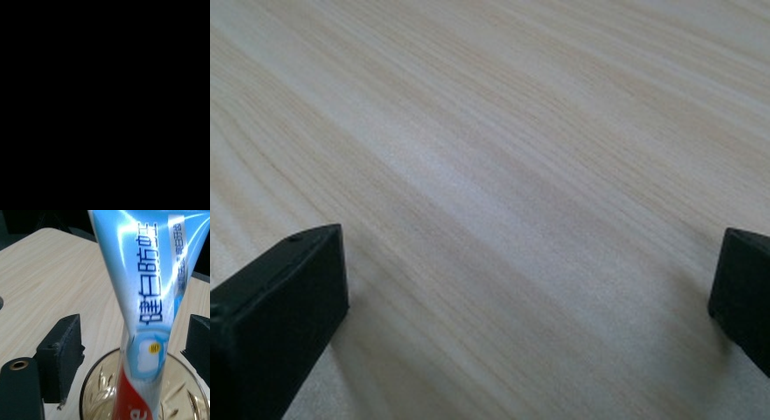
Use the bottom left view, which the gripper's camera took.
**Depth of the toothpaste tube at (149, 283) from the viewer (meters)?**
~0.080 meters.

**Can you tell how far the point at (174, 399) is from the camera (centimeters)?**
~12.8 centimeters.

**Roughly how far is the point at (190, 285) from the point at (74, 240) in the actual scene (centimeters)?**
~26.1 centimeters.

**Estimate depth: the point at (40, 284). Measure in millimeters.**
~315 millimeters.

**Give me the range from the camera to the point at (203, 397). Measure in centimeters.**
~11.9 centimeters.

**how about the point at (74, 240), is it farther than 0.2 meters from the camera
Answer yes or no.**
Yes.

